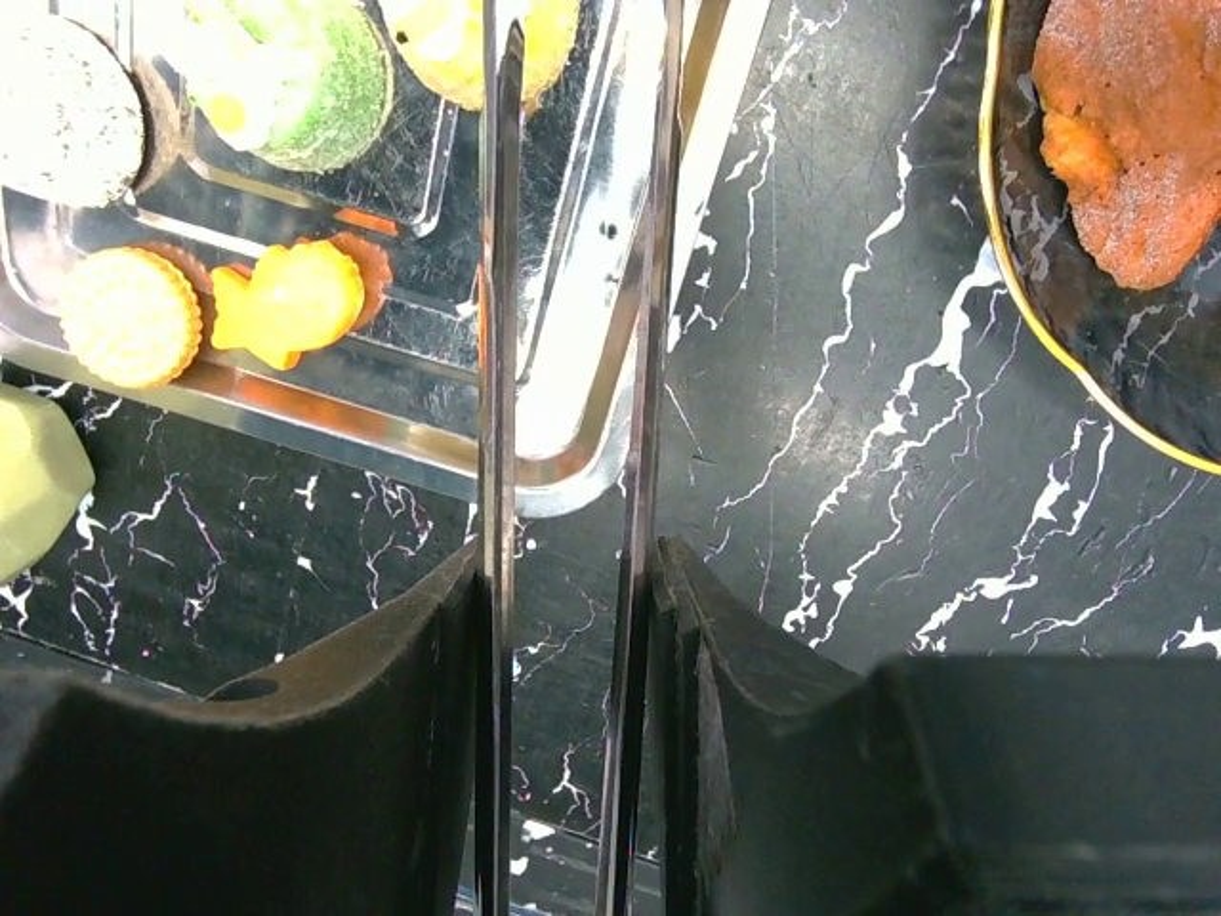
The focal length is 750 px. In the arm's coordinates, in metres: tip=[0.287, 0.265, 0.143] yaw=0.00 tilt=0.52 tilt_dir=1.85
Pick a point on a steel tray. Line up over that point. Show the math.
Steel tray: at (378, 401)
Where the gripper would land: (635, 381)
Offset right in the picture ≈ -0.096 m
Offset up in the picture ≈ -0.012 m
Picture right, in the arm's axes = (cos(yaw), sin(yaw)) = (cos(0.00), sin(0.00)) = (1.000, 0.000)
Picture up, in the arm's axes = (-sin(yaw), cos(yaw)) = (0.000, 1.000)
Move = offset right × picture right + offset up × picture up = -0.096 × (1.000, 0.000) + (-0.012) × (0.000, 1.000) = (-0.096, -0.012) m
Target = tip + move = (0.287, 0.265) + (-0.096, -0.012) = (0.191, 0.253) m
Length of the move = √((-0.096)² + (-0.012)²) = 0.097 m
Lined up already (within 0.02 m)? 0.097 ≥ 0.02, so no
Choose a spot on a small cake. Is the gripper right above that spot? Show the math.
Small cake: at (290, 77)
Where the gripper would land: (635, 381)
Offset right in the picture ≈ -0.094 m
Offset up in the picture ≈ 0.093 m
Picture right, in the arm's axes = (cos(yaw), sin(yaw)) = (cos(0.00), sin(0.00)) = (1.000, 0.000)
Picture up, in the arm's axes = (-sin(yaw), cos(yaw)) = (0.000, 1.000)
Move = offset right × picture right + offset up × picture up = -0.094 × (1.000, 0.000) + 0.093 × (0.000, 1.000) = (-0.094, 0.093) m
Target = tip + move = (0.287, 0.265) + (-0.094, 0.093) = (0.193, 0.358) m
Length of the move = √((-0.094)² + 0.093²) = 0.132 m
Lined up (within 0.02 m)? 0.132 ≥ 0.02, so no
